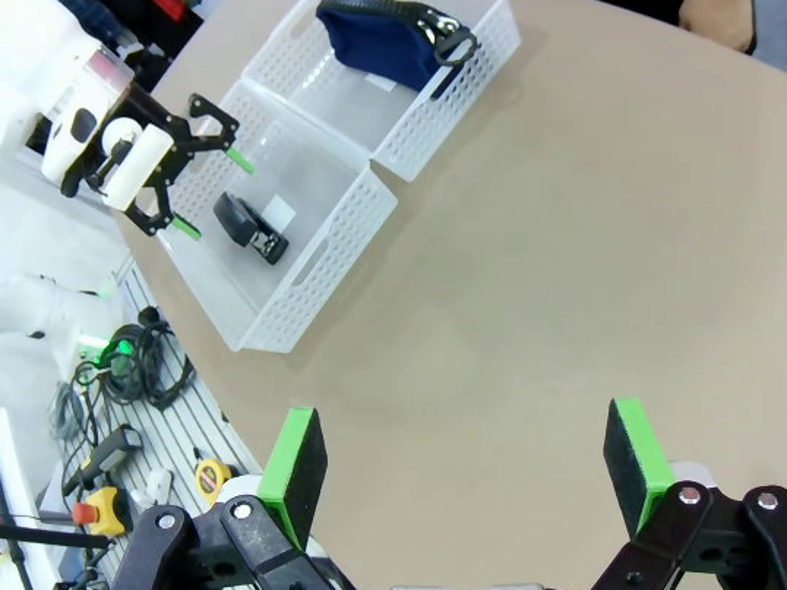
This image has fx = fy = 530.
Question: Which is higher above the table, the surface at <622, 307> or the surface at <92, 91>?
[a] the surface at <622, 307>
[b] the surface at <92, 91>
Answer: [b] the surface at <92, 91>

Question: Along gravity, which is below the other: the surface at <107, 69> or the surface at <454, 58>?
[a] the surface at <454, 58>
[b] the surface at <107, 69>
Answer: [a] the surface at <454, 58>

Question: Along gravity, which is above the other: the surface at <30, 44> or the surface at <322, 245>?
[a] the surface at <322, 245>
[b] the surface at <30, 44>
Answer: [b] the surface at <30, 44>

